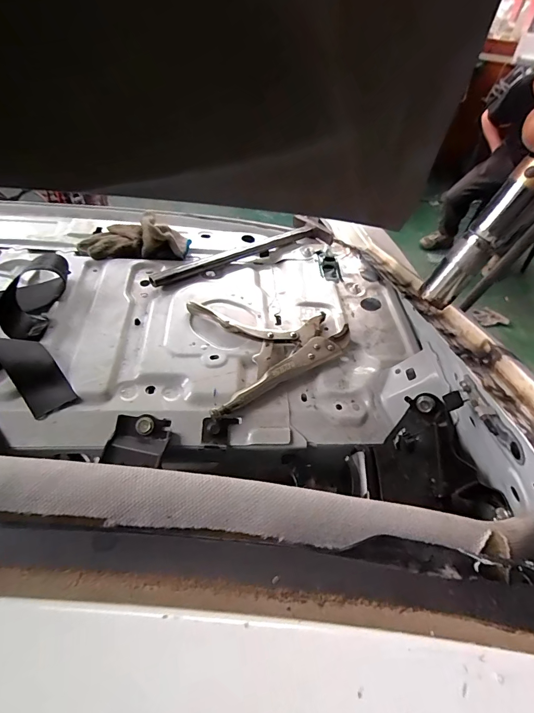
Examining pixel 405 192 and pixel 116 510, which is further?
pixel 405 192

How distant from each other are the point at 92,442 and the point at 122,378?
0.079 meters

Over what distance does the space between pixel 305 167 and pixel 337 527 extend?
43.7cm

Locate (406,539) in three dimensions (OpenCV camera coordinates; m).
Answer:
(0.053, 0.070, 0.146)

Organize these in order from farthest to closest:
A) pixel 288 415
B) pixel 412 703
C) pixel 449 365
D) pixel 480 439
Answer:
pixel 288 415 > pixel 449 365 > pixel 480 439 > pixel 412 703

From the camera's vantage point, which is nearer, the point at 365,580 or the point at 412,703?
the point at 412,703

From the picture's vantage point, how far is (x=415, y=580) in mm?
132

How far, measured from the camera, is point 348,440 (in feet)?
1.453

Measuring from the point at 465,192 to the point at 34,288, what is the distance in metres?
2.431

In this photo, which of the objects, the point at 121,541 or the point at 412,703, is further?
the point at 121,541

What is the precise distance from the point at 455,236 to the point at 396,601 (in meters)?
2.844

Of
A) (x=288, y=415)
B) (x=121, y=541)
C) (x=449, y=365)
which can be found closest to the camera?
(x=121, y=541)

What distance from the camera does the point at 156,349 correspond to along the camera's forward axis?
480 mm

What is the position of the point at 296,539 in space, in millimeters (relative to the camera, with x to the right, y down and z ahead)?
(11, 71, 148)

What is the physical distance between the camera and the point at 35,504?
141mm

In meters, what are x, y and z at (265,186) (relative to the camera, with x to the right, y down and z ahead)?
(-0.002, -0.214, 0.472)

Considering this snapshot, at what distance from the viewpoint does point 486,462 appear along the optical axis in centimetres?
34.5

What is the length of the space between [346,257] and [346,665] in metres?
0.595

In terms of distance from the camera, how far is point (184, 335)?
49.3 centimetres

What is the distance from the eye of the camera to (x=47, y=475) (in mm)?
142

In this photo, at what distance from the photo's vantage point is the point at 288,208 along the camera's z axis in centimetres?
49.7

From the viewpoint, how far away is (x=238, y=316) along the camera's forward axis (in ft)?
1.711

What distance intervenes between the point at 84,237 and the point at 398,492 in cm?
60.4
